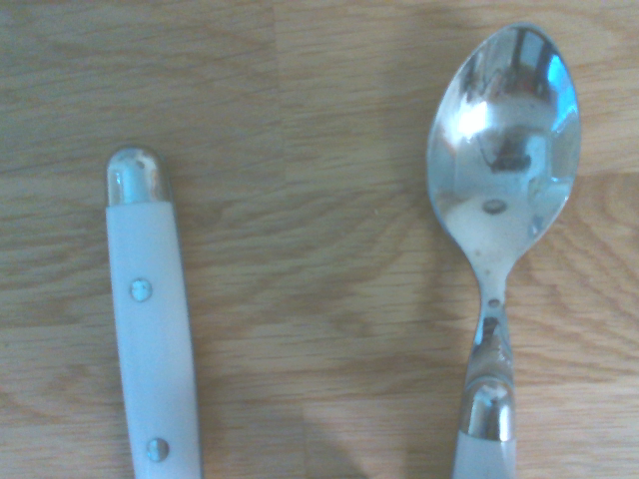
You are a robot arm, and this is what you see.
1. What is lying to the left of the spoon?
A white handle with metal rivets and a metal end is to the left of the spoon.
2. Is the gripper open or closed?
The gripper can't be seen in this photo, so there is no way to tell.
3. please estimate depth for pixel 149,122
The scene depth at pixel 149,122 is 0.149 m.
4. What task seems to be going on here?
No task can be made out, as nothing is seen being held or moved.
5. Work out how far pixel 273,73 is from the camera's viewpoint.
From the lens, pixel 273,73 is about 0.150 m away.
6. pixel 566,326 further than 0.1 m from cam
Yes.
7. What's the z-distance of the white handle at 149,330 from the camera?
The white handle at 149,330 appears at a camera distance of 0.135 m.
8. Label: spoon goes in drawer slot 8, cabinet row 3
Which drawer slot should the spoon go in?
The spoon should go in drawer slot 8.
